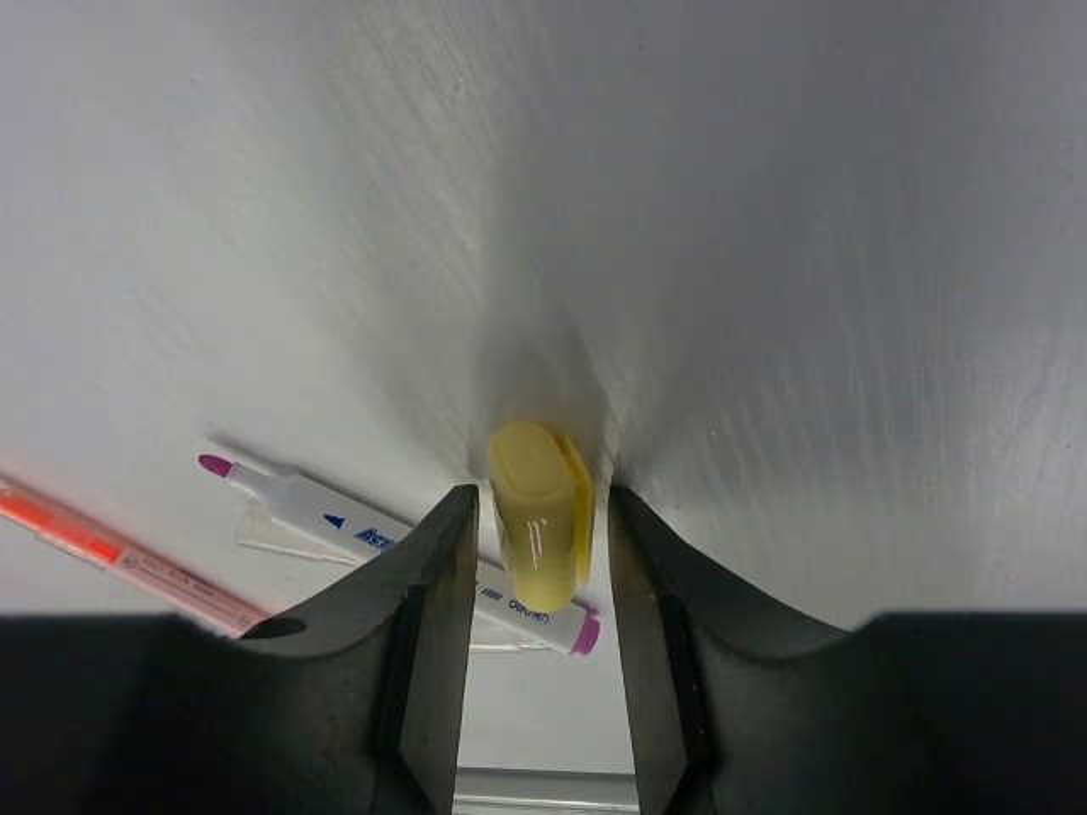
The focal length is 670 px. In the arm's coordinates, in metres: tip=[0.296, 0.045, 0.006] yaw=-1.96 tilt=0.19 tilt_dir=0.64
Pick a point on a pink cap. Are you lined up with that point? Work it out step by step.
Pink cap: at (590, 632)
Where the gripper would land: (542, 501)
Offset right in the image ≈ 0.013 m
Offset up in the image ≈ -0.055 m
Image right, in the arm's axes = (cos(yaw), sin(yaw)) = (cos(-1.96), sin(-1.96)) = (-0.379, -0.925)
Image up, in the arm's axes = (-sin(yaw), cos(yaw)) = (0.925, -0.379)
Move = offset right · image right + offset up · image up = 0.013 · (-0.379, -0.925) + (-0.055) · (0.925, -0.379) = (-0.056, 0.009) m
Target = tip + move = (0.296, 0.045) + (-0.056, 0.009) = (0.240, 0.054) m
Length of the move = √((-0.056)² + 0.009²) = 0.057 m
Lined up (within 0.02 m)? 0.057 ≥ 0.02, so no
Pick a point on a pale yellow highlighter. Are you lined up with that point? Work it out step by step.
Pale yellow highlighter: at (540, 483)
Where the gripper would land: (542, 501)
Offset right in the image ≈ 0.002 m
Offset up in the image ≈ 0.021 m
Image right, in the arm's axes = (cos(yaw), sin(yaw)) = (cos(-1.96), sin(-1.96)) = (-0.379, -0.925)
Image up, in the arm's axes = (-sin(yaw), cos(yaw)) = (0.925, -0.379)
Move = offset right · image right + offset up · image up = 0.002 · (-0.379, -0.925) + 0.021 · (0.925, -0.379) = (0.019, -0.010) m
Target = tip + move = (0.296, 0.045) + (0.019, -0.010) = (0.315, 0.035) m
Length of the move = √(0.019² + (-0.010)²) = 0.021 m
Lined up (within 0.02 m)? 0.021 ≥ 0.02, so no
